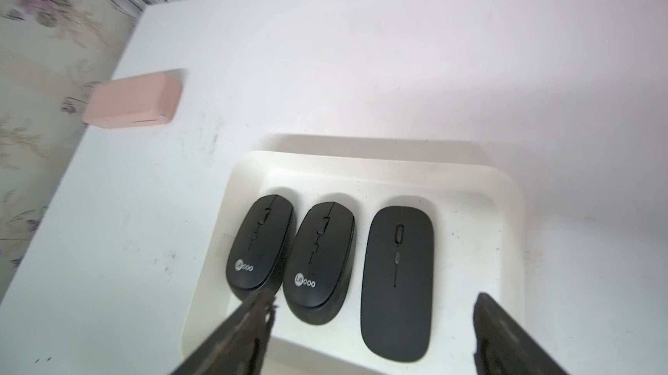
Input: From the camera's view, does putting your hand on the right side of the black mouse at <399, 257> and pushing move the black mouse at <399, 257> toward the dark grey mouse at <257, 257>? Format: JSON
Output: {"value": "yes"}
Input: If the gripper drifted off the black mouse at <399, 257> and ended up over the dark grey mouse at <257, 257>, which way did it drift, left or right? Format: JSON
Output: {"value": "left"}
